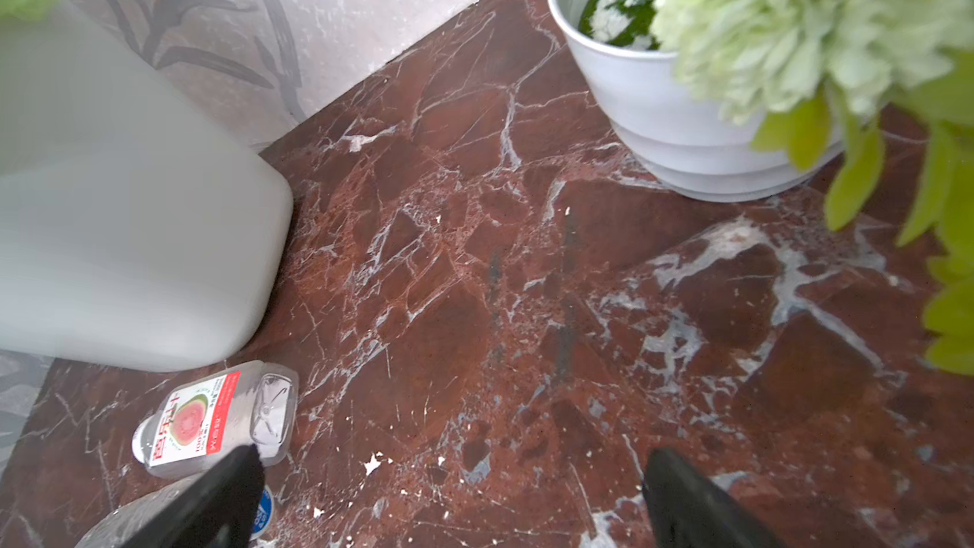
- Where should a robot be, right or left of the flower pot at (x=695, y=150), to push it away from the side edge of the picture it's nearest?
= right
- If the image were cropped to keep only x < width / 2, would the potted plant at (x=833, y=6) be cut out?
= yes
